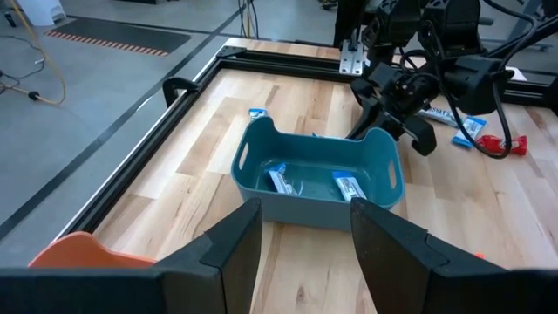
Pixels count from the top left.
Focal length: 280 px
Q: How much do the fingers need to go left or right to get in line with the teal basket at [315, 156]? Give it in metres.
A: 0.041 m right.
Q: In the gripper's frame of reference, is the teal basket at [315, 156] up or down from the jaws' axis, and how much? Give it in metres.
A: 0.090 m down.
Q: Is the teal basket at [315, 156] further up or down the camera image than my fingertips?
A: Up.
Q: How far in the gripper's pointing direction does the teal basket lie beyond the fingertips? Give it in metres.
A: About 0.319 m.
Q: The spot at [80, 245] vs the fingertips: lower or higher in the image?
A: Lower.
